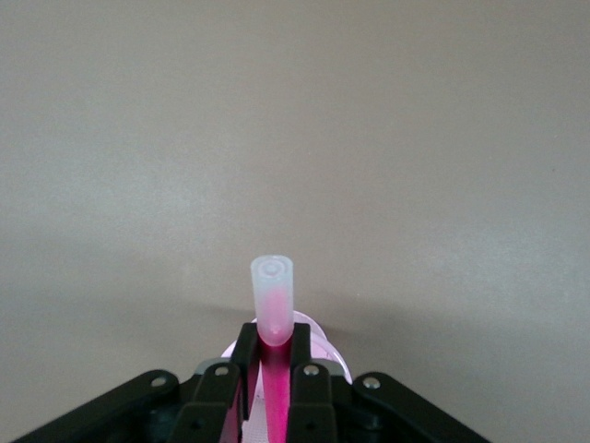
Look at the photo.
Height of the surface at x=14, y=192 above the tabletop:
0.000 metres.
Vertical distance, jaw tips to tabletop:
0.157 metres.
